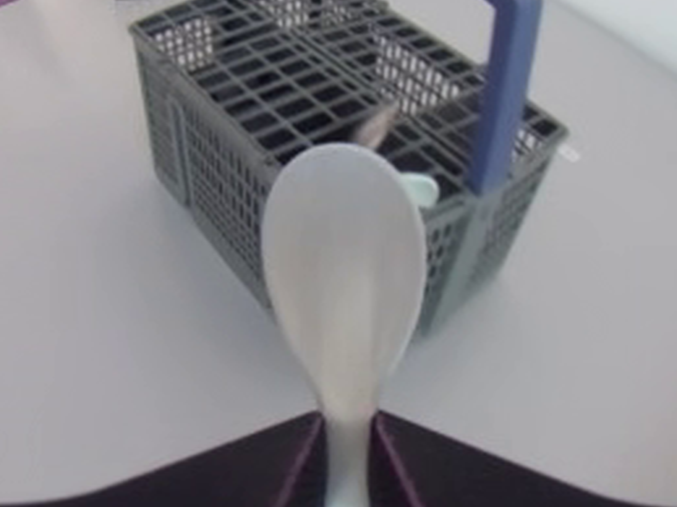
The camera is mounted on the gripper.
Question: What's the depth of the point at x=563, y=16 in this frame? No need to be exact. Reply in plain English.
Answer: Looks like 26 inches.

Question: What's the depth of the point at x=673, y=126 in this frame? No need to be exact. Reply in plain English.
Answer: Looks like 21 inches.

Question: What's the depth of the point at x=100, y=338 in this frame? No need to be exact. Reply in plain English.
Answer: Looks like 13 inches.

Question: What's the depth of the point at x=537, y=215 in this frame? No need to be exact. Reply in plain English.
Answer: Looks like 16 inches.

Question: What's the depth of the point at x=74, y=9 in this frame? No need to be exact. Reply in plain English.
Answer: Looks like 23 inches.

